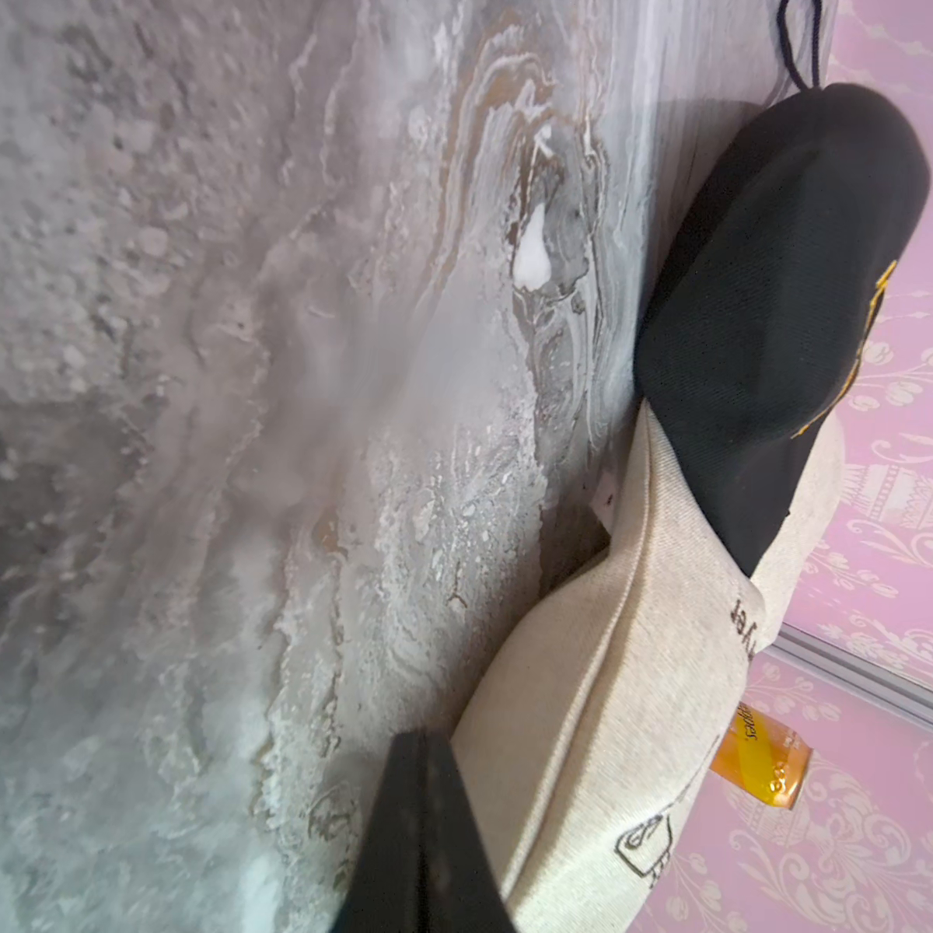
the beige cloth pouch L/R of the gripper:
right
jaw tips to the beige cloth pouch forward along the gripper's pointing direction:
5.3 centimeters
